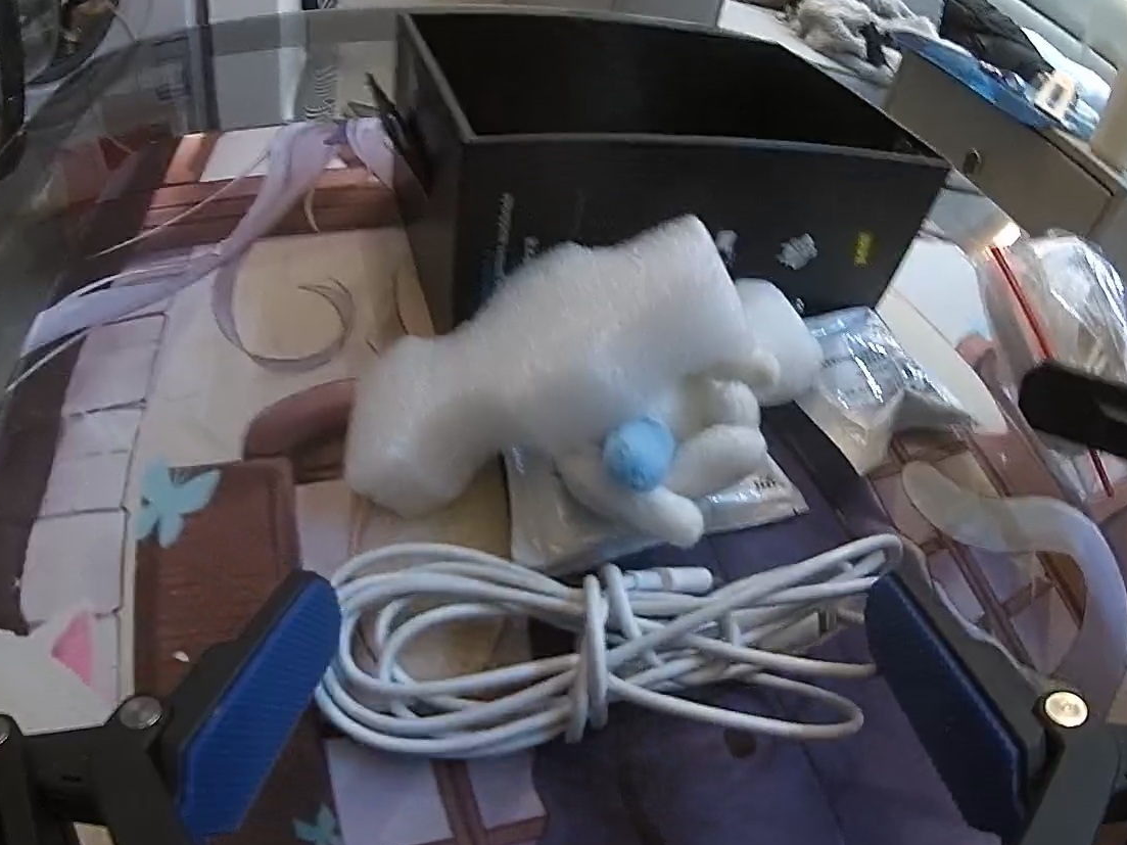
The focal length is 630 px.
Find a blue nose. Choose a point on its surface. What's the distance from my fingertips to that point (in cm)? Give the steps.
Where the fingertips would meet: at (604, 557), depth ~ 13.1 cm
Blue nose: at (639, 454), depth ~ 11.6 cm
Ahead = object depth - fingertip depth = 11.6 - 13.1 = -1.5 cm
Right of the fingertips ~ 0.6 cm
Down from the fingertips ~ -2.4 cm
Total distance = sqrt(ahead**2 + right**2 + down**2) = sqrt((-1.5)**2 + 0.6**2 + (-2.4)**2) = 2.9 cm
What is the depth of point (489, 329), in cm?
13.0
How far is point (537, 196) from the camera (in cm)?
14.5
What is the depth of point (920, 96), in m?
0.77
